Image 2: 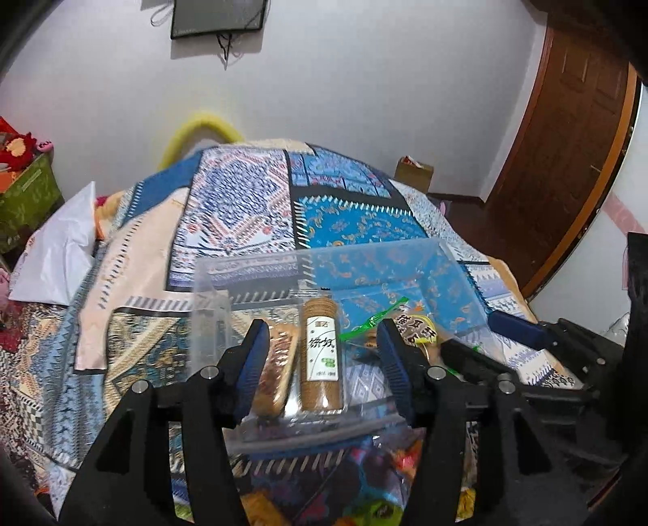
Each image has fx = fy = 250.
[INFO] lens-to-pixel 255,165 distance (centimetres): 39.2
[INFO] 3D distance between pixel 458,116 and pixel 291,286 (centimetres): 164.9
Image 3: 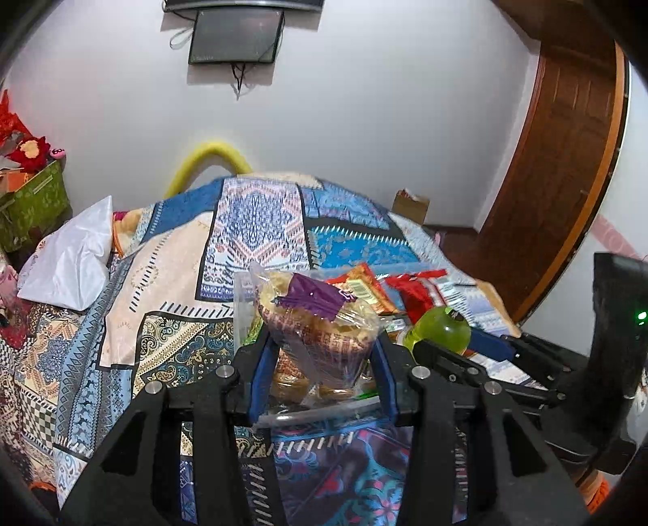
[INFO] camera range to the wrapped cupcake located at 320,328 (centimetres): 10.4
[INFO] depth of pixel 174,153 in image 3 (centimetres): 100.8
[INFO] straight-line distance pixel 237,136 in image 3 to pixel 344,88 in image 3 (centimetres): 59.2
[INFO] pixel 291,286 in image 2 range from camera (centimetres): 28.2
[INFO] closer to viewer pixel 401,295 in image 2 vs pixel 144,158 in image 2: pixel 401,295 in image 2
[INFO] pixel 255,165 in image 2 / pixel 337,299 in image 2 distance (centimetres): 27.0
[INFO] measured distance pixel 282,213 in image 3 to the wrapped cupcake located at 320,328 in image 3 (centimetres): 37.4
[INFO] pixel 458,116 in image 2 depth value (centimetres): 125.3
